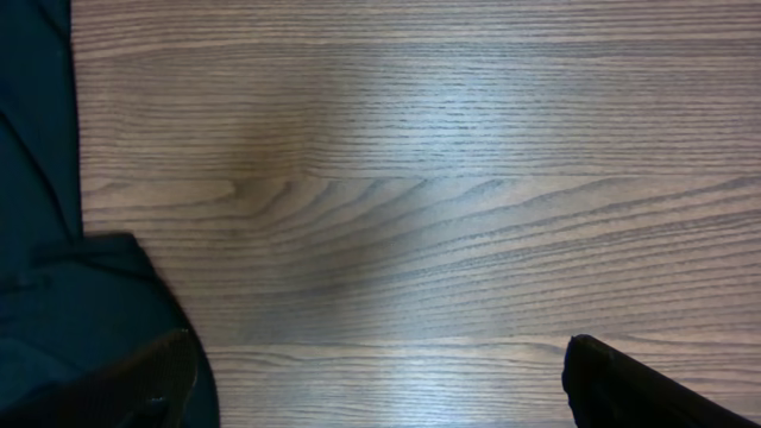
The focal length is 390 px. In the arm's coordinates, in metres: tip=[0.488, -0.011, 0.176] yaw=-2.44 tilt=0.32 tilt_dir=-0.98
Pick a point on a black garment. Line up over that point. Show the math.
Black garment: pixel (88, 304)
Going straight down, the gripper lands at: (371, 226)
Offset right in the image ≈ -0.196 m
Offset up in the image ≈ -0.055 m
Image right, in the arm's axes = (cos(yaw), sin(yaw)) = (cos(-2.44), sin(-2.44)) = (-0.764, -0.645)
Image up, in the arm's axes = (-sin(yaw), cos(yaw)) = (0.645, -0.764)
Move = offset right × image right + offset up × image up = -0.196 × (-0.764, -0.645) + (-0.055) × (0.645, -0.764) = (0.114, 0.168) m
Target = tip + move = (0.488, -0.011) + (0.114, 0.168) = (0.602, 0.157) m
Length of the move = √(0.114² + 0.168²) = 0.203 m
Lined up before the move (within 0.02 m)? 0.203 ≥ 0.02, so no
